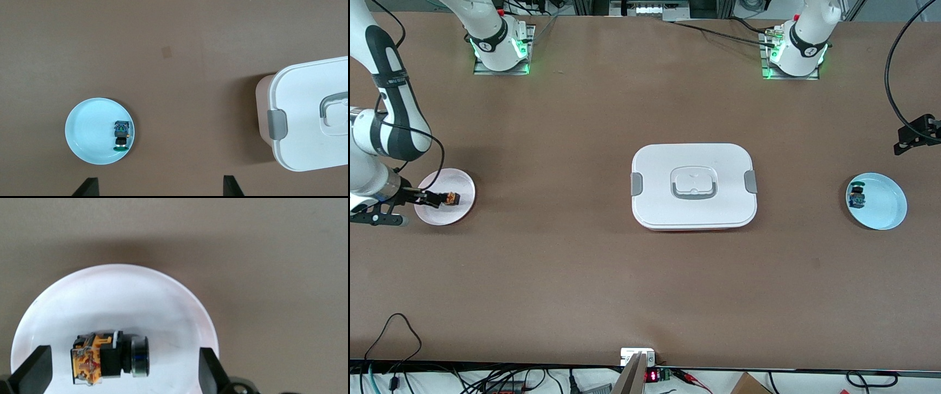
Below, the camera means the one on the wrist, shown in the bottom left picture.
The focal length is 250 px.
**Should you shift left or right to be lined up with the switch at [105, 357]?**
left

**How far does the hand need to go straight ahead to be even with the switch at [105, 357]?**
roughly 4.7 cm

